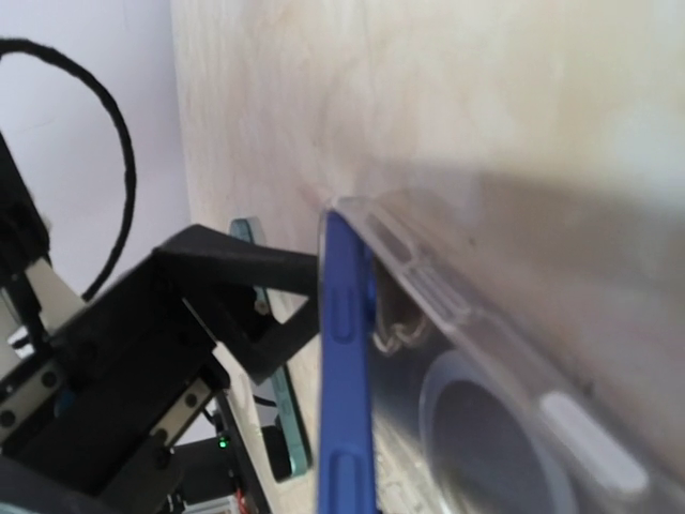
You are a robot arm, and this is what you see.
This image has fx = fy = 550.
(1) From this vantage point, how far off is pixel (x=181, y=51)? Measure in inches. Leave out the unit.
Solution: 18.8
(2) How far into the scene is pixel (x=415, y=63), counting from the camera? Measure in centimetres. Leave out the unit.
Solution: 11.2
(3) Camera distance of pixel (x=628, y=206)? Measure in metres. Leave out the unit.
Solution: 0.068
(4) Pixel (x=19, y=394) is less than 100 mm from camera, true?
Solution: nope
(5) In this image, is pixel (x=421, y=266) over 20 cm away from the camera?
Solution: nope
